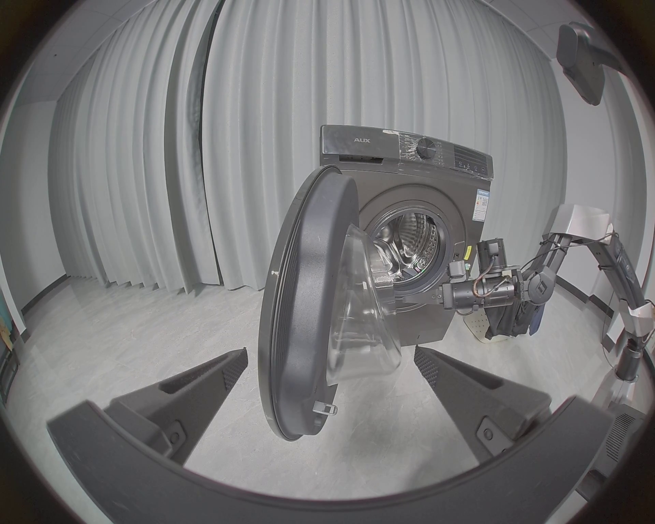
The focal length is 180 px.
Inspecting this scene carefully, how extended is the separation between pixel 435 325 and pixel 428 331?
1.68 inches

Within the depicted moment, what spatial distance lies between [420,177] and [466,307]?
1.220 feet

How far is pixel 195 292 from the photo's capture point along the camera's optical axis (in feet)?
3.67

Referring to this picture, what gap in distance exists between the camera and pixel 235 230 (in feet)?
3.42

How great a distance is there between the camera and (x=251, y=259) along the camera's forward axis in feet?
3.51

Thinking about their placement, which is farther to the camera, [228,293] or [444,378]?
[228,293]

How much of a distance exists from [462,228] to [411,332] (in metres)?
0.47

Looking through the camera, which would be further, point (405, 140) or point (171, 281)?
point (171, 281)

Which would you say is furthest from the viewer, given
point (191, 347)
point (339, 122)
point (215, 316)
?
point (215, 316)

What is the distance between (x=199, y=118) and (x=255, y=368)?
1.38 meters

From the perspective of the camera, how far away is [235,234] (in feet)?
3.46

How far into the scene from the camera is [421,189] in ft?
1.54

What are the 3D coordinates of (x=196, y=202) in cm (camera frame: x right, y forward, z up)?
(-79.0, 90.1, 36.0)

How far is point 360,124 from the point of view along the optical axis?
841 millimetres

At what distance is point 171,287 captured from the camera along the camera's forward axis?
0.97 meters

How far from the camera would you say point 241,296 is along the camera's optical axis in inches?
43.98

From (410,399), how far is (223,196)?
136.1cm

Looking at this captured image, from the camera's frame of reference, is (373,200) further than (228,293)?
No

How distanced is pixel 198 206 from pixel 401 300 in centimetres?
120.3

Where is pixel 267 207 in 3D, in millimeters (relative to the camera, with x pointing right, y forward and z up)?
(-353, 1009, 323)

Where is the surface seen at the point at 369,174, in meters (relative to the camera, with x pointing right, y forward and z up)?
(0.118, 0.448, 0.238)

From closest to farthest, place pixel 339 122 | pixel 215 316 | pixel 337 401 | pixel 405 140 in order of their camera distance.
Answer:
1. pixel 405 140
2. pixel 337 401
3. pixel 339 122
4. pixel 215 316

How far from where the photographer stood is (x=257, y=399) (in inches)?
20.39
